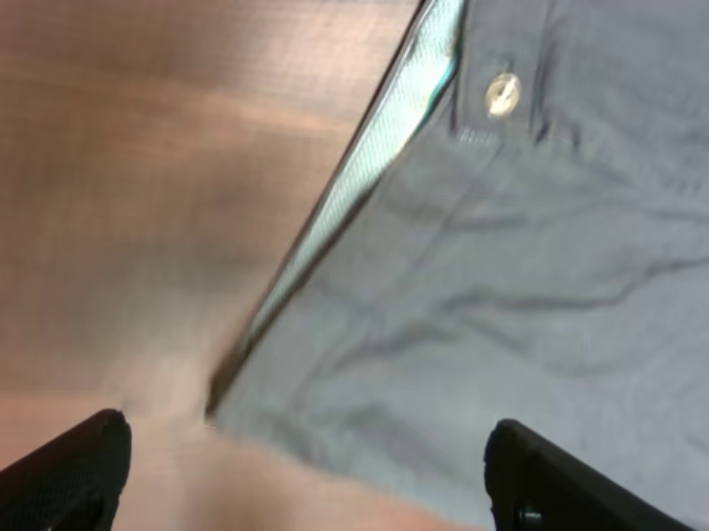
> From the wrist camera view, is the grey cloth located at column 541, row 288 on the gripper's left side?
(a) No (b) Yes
(a) No
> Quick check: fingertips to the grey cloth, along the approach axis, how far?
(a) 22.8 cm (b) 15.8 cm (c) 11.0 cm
(b) 15.8 cm
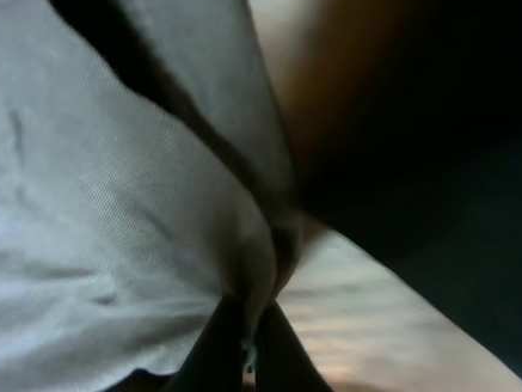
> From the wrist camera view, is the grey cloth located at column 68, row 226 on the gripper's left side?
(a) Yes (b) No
(a) Yes
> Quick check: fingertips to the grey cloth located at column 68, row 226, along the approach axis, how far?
1.2 cm
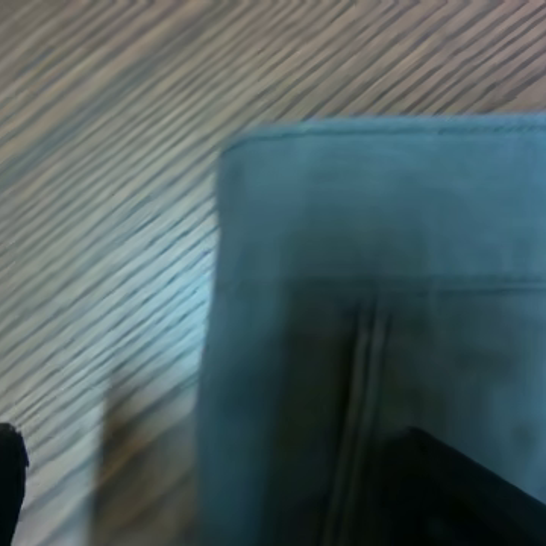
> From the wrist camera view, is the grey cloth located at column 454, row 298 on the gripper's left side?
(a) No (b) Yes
(a) No
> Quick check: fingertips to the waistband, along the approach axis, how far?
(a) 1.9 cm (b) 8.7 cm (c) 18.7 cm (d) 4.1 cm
(d) 4.1 cm
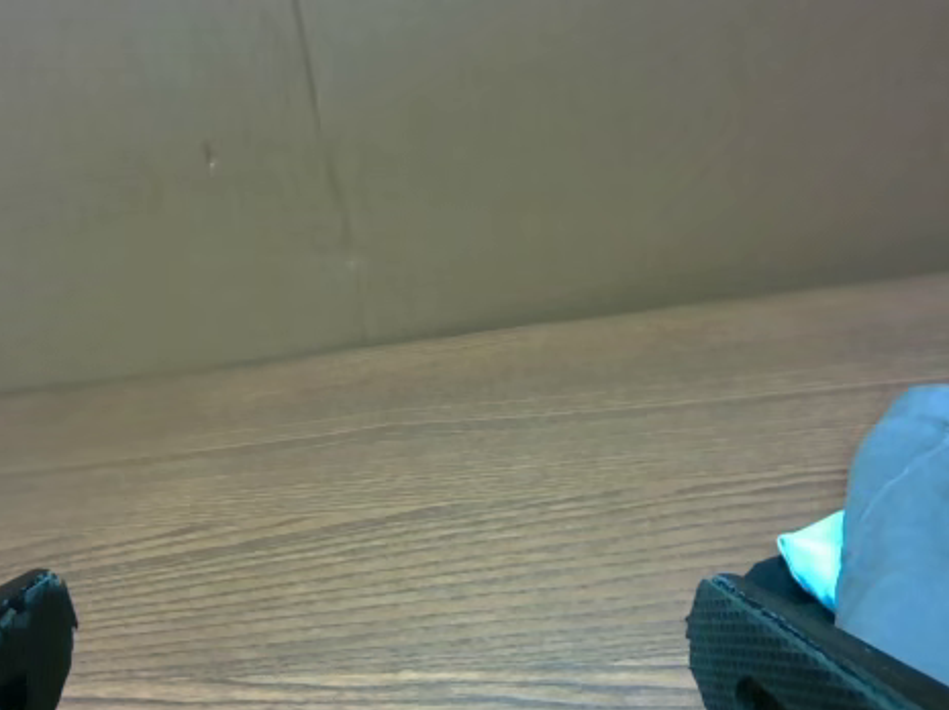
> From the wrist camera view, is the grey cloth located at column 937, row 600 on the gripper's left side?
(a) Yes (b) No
(b) No
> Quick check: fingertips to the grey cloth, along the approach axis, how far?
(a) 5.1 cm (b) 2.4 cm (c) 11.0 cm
(c) 11.0 cm
